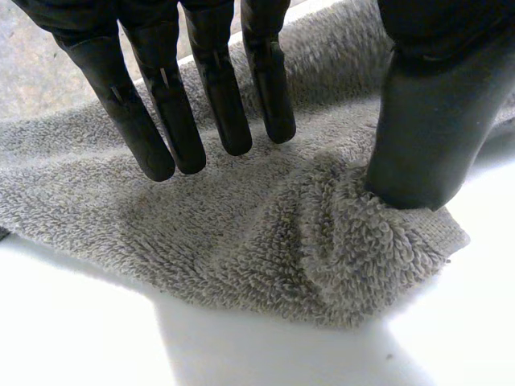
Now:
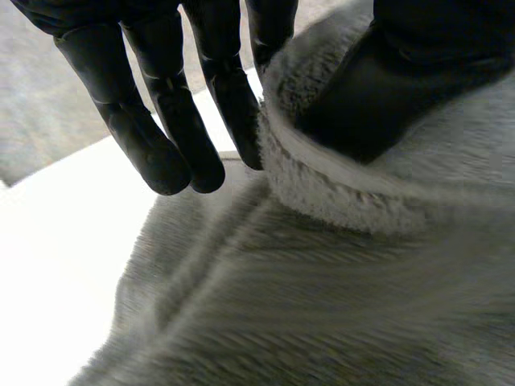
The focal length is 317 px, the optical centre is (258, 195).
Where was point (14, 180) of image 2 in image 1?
out of view
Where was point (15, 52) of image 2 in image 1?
out of view
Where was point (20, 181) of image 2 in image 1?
out of view
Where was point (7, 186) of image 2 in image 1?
out of view
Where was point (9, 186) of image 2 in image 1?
out of view
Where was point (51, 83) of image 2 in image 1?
out of view
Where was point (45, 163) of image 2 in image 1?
out of view
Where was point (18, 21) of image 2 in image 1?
out of view
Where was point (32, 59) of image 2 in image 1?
out of view
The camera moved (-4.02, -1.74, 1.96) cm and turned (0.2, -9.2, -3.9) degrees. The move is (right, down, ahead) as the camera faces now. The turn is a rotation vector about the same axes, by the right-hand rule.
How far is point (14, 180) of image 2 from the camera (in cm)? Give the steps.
Match in image 1: out of view, so can't triangulate
Depth by eye ≈ 63.1 cm
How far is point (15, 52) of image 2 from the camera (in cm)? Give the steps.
Match in image 1: out of view, so can't triangulate
Depth by eye ≈ 55.1 cm
